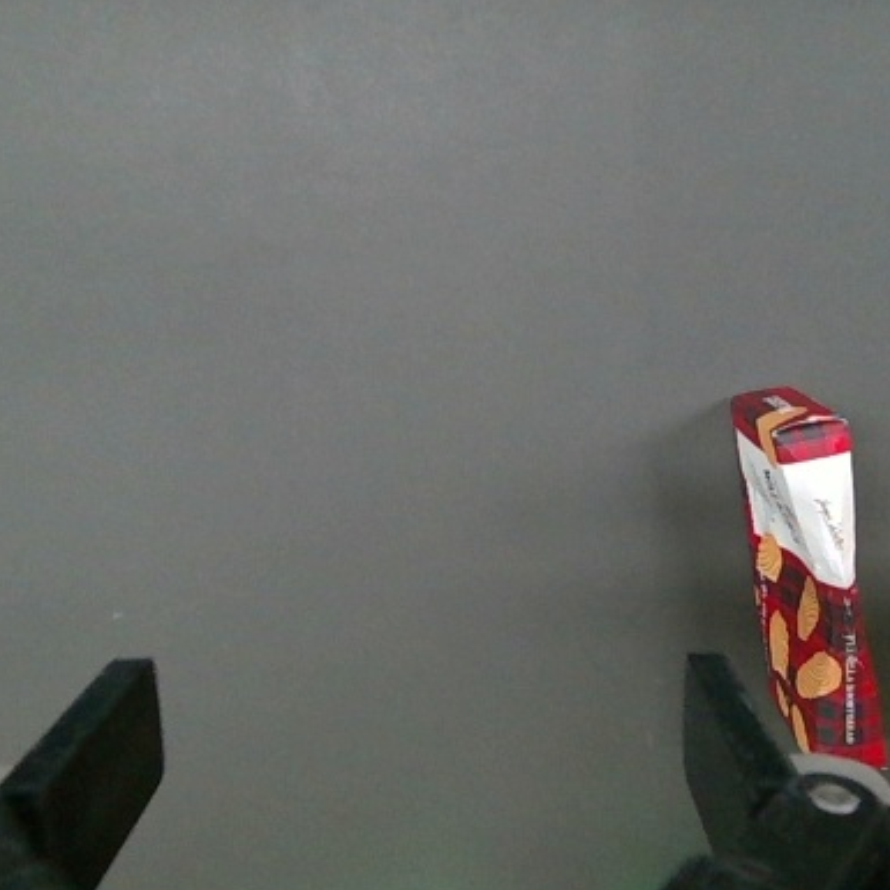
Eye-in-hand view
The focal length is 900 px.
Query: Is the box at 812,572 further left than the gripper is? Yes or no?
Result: No
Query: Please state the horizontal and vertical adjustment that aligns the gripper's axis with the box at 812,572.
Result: 20.4 cm right; 11.6 cm down
